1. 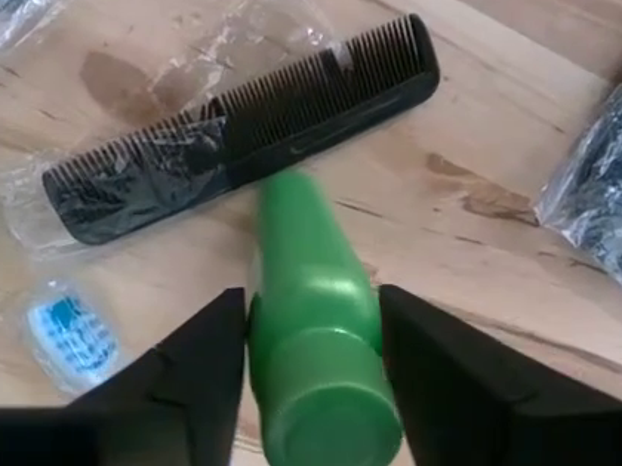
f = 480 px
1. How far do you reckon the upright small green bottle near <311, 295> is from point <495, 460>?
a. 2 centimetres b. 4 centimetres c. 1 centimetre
b.
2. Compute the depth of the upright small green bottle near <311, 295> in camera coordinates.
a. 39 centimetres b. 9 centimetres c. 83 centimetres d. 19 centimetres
b.
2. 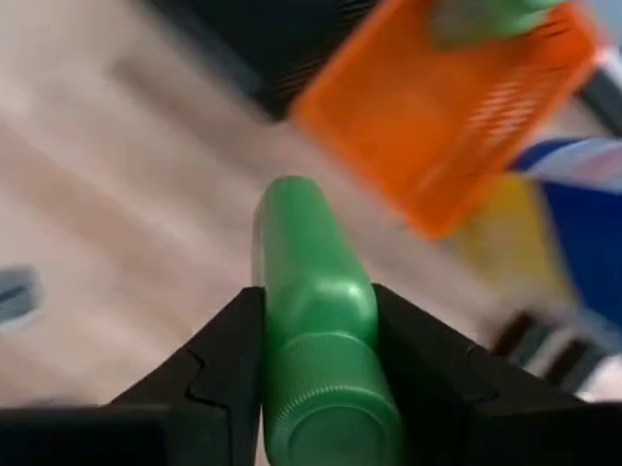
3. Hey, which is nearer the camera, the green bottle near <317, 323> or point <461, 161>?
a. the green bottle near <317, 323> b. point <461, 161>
a.
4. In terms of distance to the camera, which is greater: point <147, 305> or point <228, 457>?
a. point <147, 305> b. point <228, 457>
a.
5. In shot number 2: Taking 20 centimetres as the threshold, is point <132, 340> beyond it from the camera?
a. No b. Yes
b.
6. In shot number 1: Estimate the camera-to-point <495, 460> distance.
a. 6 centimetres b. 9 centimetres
a.
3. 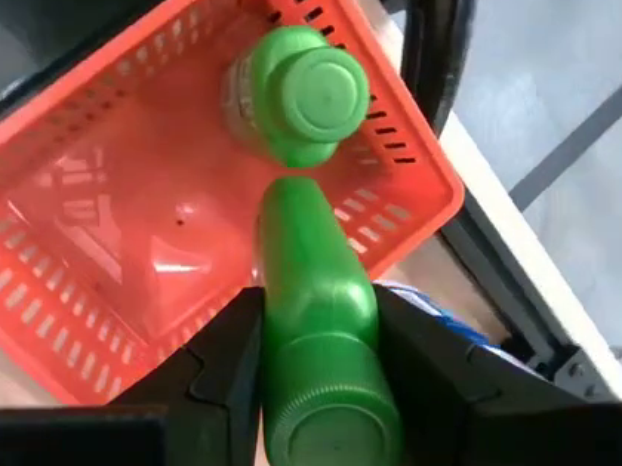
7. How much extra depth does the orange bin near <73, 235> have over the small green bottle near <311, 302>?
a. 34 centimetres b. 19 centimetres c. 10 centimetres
c.
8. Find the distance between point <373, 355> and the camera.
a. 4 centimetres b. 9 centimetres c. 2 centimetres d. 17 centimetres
b.
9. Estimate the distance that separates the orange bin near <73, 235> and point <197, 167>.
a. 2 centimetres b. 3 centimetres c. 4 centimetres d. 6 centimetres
d.
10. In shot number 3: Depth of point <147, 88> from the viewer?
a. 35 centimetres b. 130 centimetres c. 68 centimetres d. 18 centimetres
d.
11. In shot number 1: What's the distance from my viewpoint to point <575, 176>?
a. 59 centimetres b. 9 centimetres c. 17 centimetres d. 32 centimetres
c.
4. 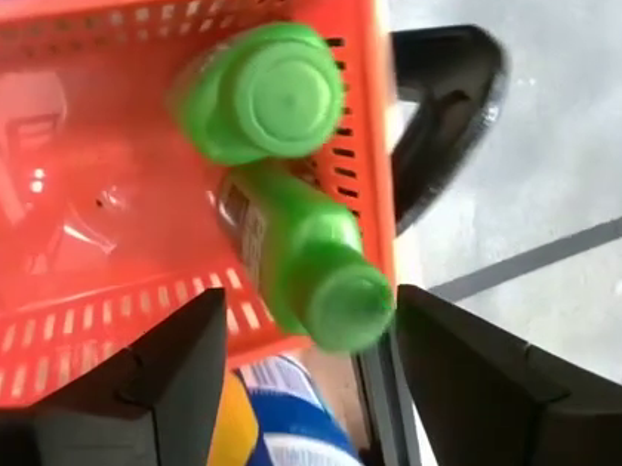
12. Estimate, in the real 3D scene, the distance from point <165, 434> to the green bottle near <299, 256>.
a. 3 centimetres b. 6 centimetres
b.
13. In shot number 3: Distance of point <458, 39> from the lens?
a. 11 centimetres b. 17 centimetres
b.
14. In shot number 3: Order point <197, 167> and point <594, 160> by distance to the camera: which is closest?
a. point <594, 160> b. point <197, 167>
b.
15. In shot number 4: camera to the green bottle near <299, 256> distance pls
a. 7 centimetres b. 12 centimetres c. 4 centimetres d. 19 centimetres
b.
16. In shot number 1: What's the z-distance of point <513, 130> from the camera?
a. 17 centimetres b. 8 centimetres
a.
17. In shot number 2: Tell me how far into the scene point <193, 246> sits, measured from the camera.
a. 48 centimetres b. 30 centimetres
b.
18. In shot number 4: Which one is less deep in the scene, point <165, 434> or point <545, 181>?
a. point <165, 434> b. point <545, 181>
a.
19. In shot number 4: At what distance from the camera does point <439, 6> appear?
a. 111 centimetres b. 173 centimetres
a.
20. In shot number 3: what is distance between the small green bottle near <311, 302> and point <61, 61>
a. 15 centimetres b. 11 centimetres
a.
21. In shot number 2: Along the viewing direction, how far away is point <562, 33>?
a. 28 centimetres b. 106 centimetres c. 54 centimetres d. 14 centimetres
a.
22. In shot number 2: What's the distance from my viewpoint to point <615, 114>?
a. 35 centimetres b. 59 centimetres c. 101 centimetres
a.
